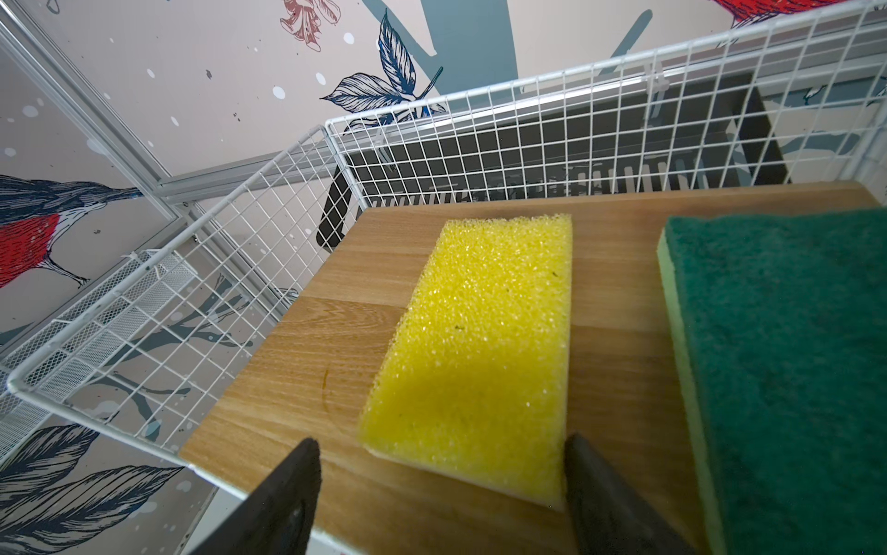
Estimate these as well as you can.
**If the image is split into two equal columns numbered 0 and 1 from the right, which holds the shelved green sponge seen at <777, 286>, column 0 or column 1?**
Column 0.

**A graduated filter darkens the photo progressively toward its top edge. Which of the yellow sponge seen at <463, 415> or the shelved green sponge seen at <777, 286> gets darkened more?**
The shelved green sponge.

**If the arm carries something sideways from the shelved green sponge seen at <777, 286> to the yellow sponge seen at <463, 415>, which direction does it move across the picture, right or left?**
Left.

**In pixel coordinates where y counts downward from the top row, which of the shelved green sponge seen at <777, 286> or the yellow sponge seen at <463, 415> has the smaller y value?**
The shelved green sponge.

